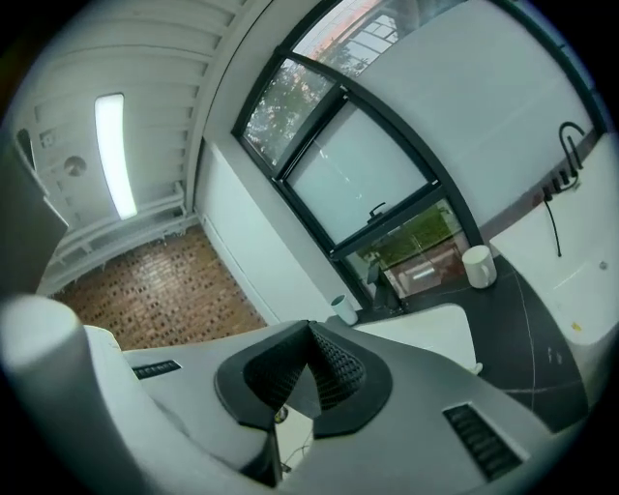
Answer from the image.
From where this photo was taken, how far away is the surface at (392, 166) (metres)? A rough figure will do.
1.09
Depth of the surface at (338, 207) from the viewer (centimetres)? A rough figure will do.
149
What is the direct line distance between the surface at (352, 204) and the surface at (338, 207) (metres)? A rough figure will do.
0.16
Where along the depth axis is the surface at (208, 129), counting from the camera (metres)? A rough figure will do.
1.54
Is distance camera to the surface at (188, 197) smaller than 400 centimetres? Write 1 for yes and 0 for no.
1
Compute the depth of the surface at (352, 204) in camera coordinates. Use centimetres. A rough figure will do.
140
